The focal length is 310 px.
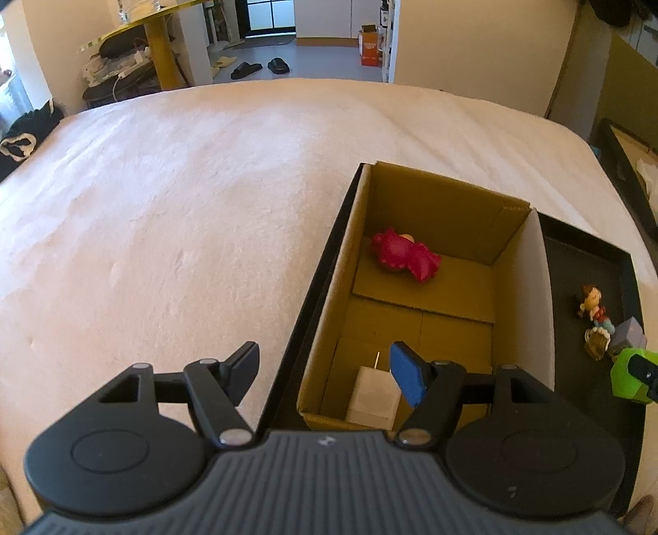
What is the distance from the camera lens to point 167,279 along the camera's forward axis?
306 millimetres

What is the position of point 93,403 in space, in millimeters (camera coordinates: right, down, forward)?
(-62, 34, 59)

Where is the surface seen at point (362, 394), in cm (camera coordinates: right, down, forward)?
(2.8, 8.9, 21.4)

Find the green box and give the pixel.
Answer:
(631,379)

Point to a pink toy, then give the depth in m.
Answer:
[405,255], 0.266 m

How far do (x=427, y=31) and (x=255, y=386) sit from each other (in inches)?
63.76

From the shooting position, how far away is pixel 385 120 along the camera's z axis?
484mm

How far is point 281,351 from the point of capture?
261mm

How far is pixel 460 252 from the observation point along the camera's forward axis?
293 millimetres

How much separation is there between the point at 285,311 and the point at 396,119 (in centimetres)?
40.9

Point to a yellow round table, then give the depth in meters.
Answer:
(161, 45), 0.707 meters

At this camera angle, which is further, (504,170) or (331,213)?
(504,170)

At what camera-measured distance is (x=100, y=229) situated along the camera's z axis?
0.359m

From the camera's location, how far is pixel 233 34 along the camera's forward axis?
2.374m

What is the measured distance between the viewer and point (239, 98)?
0.562m

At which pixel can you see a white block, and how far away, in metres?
(372, 397), 0.212 metres

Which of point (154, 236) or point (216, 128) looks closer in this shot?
point (154, 236)

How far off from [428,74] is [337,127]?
4.115 feet

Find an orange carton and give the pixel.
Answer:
(369, 45)

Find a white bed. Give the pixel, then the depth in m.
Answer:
(185, 206), 0.371 m

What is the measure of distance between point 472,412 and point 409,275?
0.141 m

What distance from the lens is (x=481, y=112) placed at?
52.1cm

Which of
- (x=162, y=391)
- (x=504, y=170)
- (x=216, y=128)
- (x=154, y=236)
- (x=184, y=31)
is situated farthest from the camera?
(x=184, y=31)
